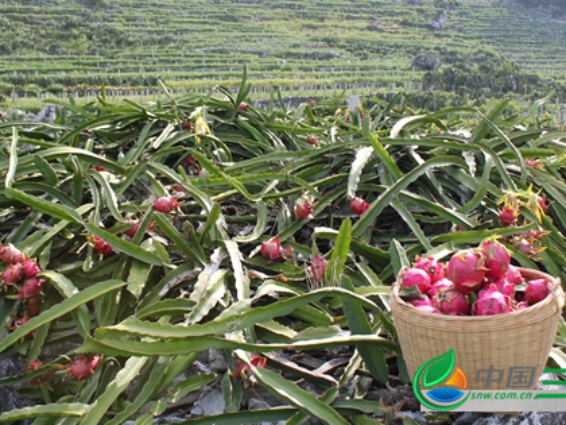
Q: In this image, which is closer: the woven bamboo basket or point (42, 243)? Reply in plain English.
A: It looks like the woven bamboo basket is nearer.
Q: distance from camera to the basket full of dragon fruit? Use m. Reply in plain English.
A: 1.52 m or so.
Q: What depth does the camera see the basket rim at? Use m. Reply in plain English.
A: 1.47 m or so.
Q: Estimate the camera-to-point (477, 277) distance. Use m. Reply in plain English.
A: 1.55 m or so.
